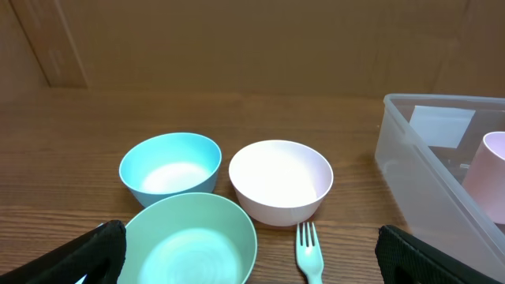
(1) If the gripper must avoid moving toward the cup, should it shift left or right in the camera image?
Solution: left
(2) Which side of the frame should the arm head for if it wants to touch the cup: right or left?
Solution: right
